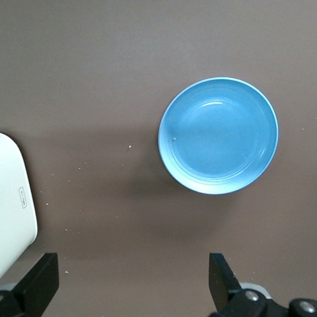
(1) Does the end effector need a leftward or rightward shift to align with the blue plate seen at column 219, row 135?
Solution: right
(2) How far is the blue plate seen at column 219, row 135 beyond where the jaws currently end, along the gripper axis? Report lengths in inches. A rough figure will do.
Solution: 11
